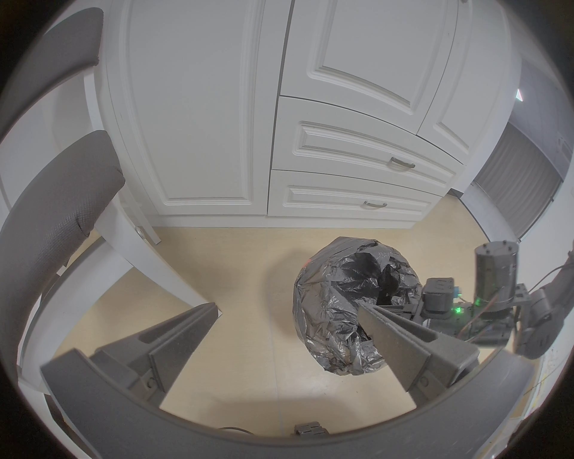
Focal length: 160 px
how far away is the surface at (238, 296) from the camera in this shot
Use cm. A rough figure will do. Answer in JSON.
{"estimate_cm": 43}

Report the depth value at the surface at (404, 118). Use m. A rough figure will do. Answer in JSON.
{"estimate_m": 0.29}

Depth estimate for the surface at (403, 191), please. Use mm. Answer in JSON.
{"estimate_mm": 496}

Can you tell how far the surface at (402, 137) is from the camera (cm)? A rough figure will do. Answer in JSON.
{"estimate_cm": 33}

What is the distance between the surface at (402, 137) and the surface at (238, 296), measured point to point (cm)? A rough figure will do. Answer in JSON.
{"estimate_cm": 66}

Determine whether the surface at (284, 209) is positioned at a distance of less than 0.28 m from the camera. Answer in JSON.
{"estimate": false}

